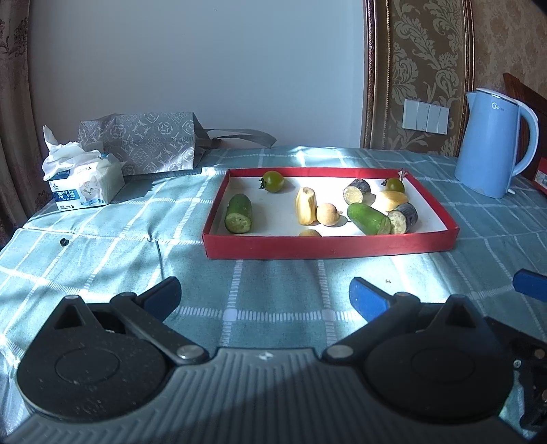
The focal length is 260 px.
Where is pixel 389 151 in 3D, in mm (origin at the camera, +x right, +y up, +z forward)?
(340, 179, 621)

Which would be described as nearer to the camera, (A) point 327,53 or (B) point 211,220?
(B) point 211,220

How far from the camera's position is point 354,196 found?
1.166ft

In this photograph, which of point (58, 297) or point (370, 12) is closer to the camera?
point (58, 297)

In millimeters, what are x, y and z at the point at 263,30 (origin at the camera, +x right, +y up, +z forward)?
(-6, 534, 590)

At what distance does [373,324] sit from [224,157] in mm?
536

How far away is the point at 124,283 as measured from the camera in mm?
243

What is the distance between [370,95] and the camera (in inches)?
23.28

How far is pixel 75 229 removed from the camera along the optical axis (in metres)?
0.331

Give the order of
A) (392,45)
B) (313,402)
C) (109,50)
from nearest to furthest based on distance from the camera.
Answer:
(313,402) < (392,45) < (109,50)

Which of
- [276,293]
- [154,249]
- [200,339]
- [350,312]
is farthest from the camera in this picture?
[154,249]

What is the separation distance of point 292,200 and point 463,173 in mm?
425

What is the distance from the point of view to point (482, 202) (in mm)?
381

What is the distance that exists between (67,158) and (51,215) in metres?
0.122

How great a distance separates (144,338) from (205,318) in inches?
6.16

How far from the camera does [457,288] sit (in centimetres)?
21.6

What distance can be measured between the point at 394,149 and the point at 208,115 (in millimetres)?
579

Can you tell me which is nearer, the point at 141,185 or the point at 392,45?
the point at 141,185

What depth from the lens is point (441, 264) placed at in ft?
0.824

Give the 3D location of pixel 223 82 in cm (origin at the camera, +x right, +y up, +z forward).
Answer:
(-12.5, 39.9, 67.7)

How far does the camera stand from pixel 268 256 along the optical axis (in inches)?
10.78

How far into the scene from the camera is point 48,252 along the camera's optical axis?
0.913ft

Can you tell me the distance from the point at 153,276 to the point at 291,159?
38.6 centimetres
